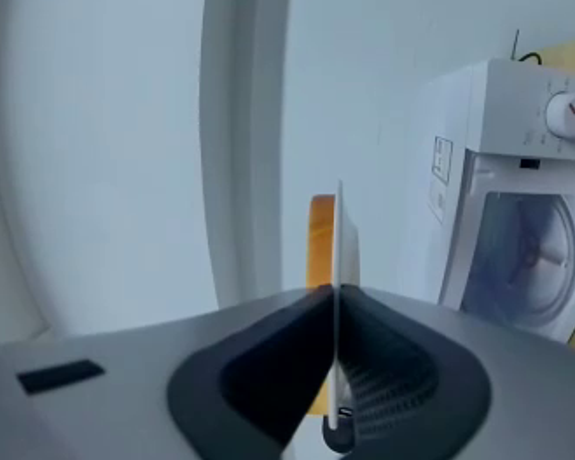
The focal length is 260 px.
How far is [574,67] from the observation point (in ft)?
0.70

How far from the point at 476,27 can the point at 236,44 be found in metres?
0.68

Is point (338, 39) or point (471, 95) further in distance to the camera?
point (338, 39)

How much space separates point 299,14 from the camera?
56.5 cm

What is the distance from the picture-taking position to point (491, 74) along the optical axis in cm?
14.4

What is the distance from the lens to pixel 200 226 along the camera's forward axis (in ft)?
2.52

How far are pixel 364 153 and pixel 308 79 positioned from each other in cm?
26.1

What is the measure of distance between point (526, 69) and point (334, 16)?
60.3 cm

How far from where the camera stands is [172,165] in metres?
0.71

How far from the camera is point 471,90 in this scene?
0.18m

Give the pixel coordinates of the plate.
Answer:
[338, 236]

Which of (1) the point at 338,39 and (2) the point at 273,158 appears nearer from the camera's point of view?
(1) the point at 338,39

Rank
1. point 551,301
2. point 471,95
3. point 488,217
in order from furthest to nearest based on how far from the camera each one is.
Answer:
point 488,217
point 551,301
point 471,95

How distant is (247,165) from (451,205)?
67.4 cm

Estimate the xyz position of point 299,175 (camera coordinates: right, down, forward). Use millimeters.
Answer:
(34, -159, 777)

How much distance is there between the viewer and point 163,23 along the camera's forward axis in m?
0.54

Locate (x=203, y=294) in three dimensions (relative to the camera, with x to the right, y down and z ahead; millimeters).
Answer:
(-274, 216, 894)

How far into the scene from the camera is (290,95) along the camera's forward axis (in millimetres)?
678
